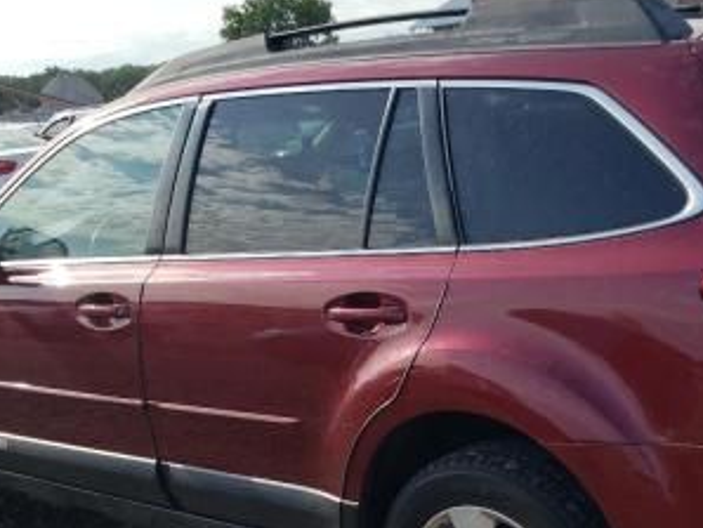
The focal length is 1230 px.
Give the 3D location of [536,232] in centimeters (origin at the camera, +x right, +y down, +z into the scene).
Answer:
(44, -8, 294)

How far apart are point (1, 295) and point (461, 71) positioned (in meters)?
2.02

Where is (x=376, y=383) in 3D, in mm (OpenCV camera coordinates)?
(64, 306, 3155)

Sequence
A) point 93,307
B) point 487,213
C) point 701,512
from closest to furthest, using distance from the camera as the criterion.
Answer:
point 701,512 < point 487,213 < point 93,307

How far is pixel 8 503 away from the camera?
5.44 meters

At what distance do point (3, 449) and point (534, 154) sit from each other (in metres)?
2.49

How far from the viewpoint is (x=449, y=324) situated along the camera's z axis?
2.99 meters

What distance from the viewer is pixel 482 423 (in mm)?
3069

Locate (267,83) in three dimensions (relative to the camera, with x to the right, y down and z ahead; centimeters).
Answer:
(-25, -54, 376)

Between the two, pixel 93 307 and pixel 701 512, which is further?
pixel 93 307

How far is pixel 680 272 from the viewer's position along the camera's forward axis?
2.62 m

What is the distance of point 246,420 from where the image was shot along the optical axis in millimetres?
3569

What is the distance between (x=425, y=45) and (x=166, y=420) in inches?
54.8

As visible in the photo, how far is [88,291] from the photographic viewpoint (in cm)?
406

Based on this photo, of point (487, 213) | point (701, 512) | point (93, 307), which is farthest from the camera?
point (93, 307)

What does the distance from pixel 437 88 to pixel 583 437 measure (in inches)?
41.3

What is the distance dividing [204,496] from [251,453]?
303mm

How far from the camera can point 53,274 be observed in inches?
167

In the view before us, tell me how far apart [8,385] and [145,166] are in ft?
3.27

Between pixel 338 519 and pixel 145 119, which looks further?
pixel 145 119

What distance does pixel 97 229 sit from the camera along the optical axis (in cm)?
418

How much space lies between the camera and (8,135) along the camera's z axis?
1561 cm

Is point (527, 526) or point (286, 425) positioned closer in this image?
point (527, 526)
